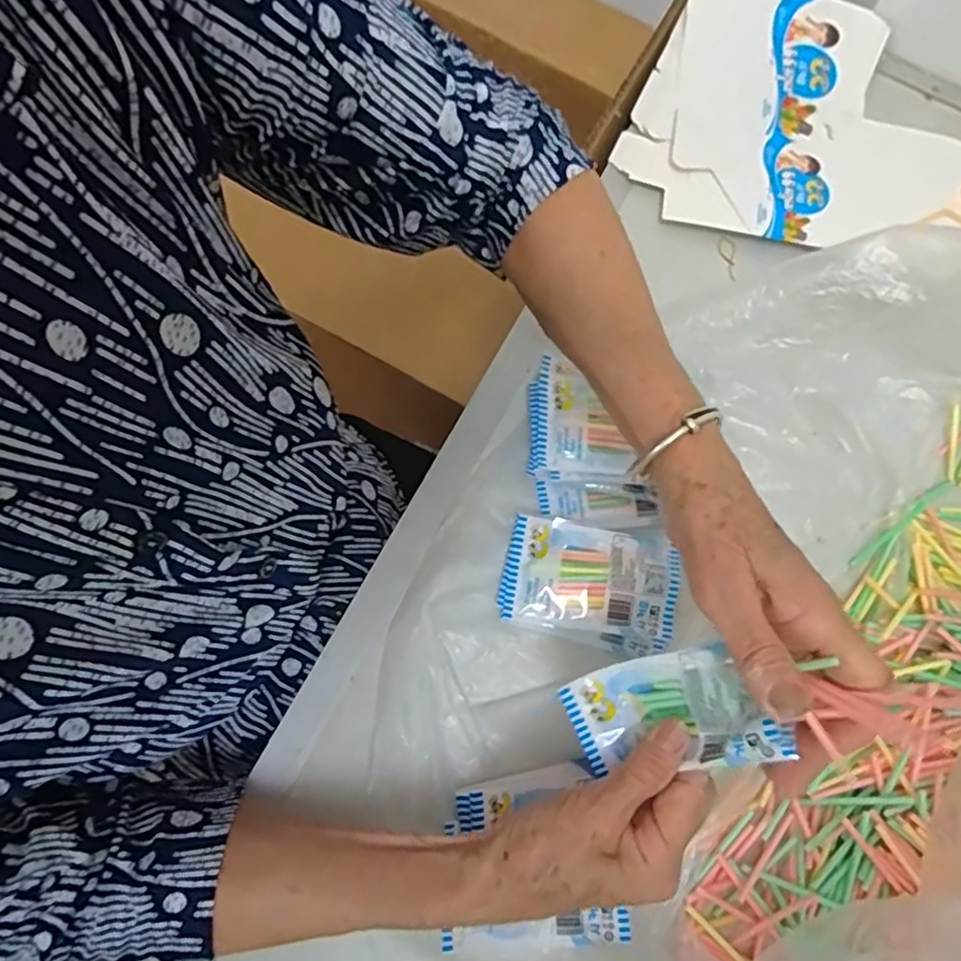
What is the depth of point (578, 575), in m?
0.38
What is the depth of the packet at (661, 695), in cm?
29.3
